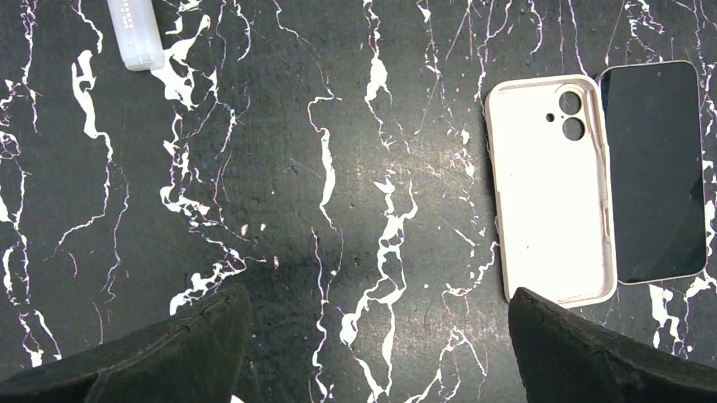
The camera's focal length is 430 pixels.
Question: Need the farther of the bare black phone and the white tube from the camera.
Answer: bare black phone

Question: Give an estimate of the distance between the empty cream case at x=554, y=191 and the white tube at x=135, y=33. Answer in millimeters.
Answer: 275

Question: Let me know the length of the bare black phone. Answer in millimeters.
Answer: 144

